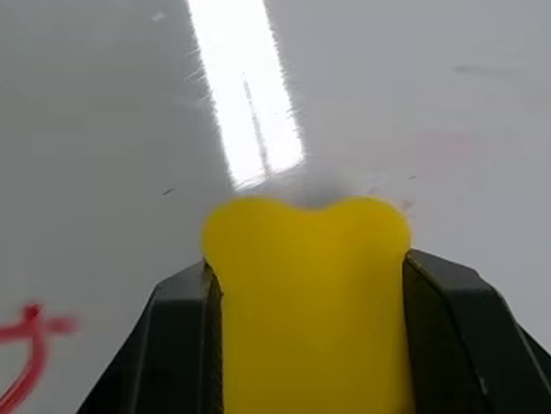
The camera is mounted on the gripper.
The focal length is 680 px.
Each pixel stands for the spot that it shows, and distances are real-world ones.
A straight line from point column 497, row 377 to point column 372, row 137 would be 71 mm long.
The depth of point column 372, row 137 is 132 mm.
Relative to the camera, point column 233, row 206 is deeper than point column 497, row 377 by 33 mm.
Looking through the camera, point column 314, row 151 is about 130 mm away.
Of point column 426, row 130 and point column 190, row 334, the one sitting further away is point column 426, row 130.
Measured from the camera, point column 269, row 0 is 135 mm away.
